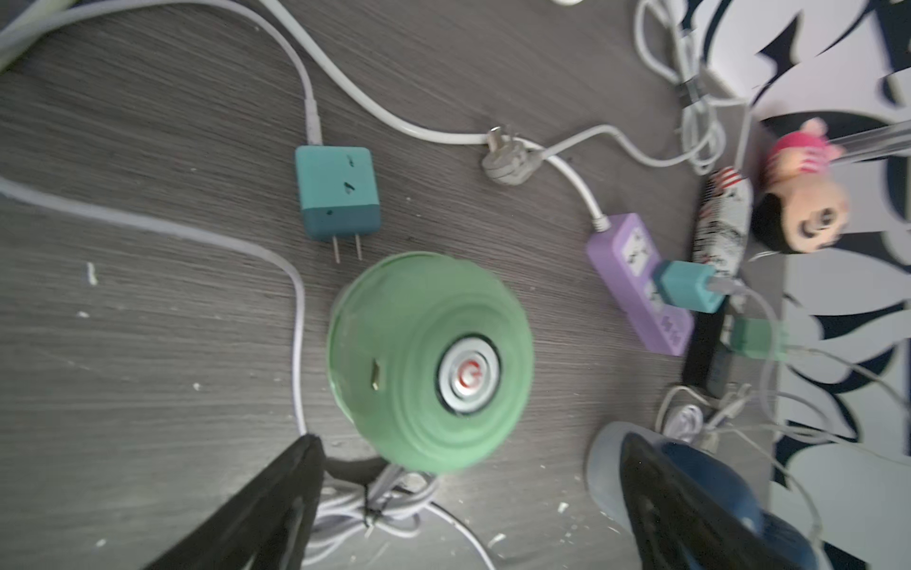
Give your best guess for how wide the teal charger cube at (337, 179) is. (in centimetres) Digits only. -> 4.1
Which has the larger depth value, the teal charger cube at (337, 179) or the plug at (507, 165)? -> plug
